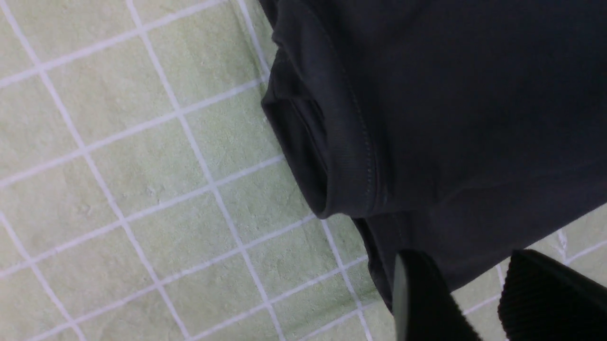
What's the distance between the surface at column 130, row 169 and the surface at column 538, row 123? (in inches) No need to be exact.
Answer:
Approx. 8 in
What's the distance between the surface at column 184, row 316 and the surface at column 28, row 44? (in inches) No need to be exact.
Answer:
Approx. 6 in
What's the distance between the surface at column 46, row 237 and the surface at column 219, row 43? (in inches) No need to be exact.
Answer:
Approx. 5 in
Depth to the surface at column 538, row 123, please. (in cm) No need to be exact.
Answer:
Approx. 21 cm
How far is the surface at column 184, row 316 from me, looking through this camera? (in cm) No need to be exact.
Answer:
Approx. 24 cm
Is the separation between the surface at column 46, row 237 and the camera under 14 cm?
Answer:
No
